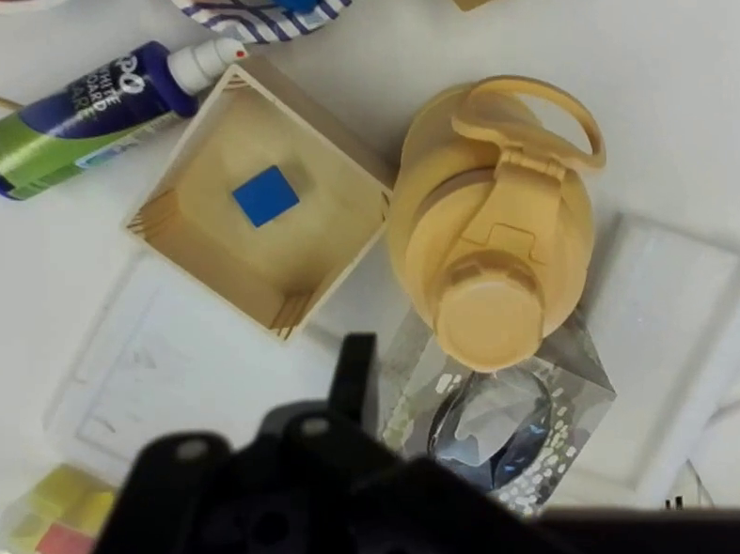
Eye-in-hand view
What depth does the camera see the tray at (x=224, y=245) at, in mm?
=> About 496 millimetres
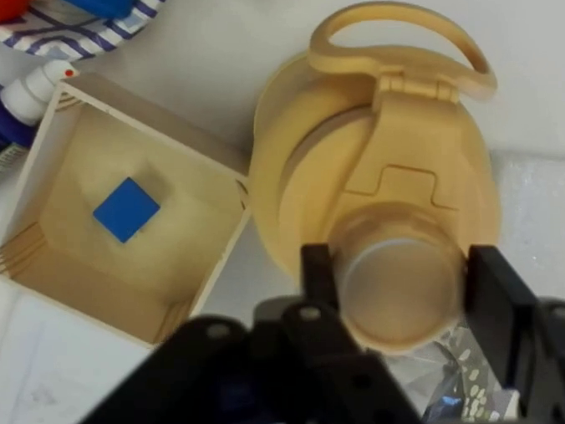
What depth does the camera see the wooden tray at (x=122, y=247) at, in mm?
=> About 421 millimetres
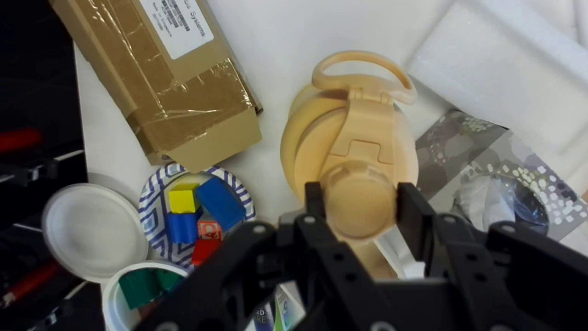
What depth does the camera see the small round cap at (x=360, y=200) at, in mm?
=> About 169 millimetres
